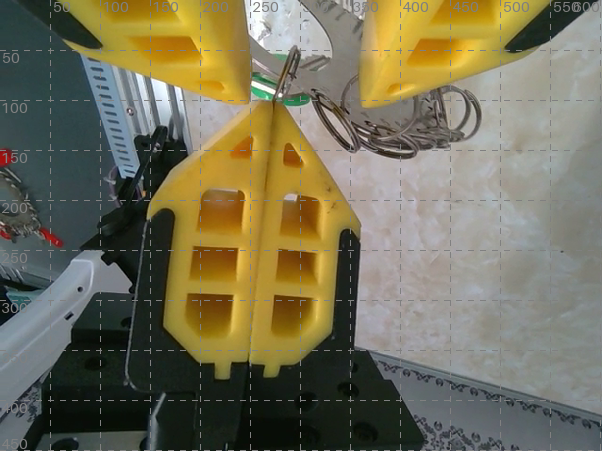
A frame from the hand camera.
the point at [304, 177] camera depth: 9.0cm.
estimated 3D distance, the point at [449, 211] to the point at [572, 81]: 16.3cm.
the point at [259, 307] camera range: 8.6cm.
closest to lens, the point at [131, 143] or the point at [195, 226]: The point at [195, 226].
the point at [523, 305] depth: 46.1cm.
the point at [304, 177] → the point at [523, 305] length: 47.4cm.
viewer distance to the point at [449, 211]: 41.2cm.
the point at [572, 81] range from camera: 30.6cm.
